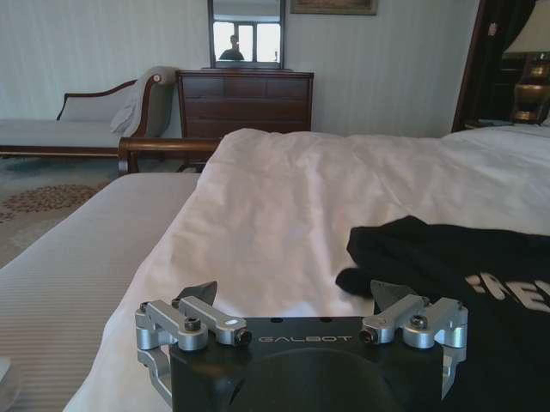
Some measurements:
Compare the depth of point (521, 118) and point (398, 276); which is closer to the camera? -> point (398, 276)
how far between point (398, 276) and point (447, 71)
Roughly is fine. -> 12 feet
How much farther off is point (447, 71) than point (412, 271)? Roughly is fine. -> 10 feet
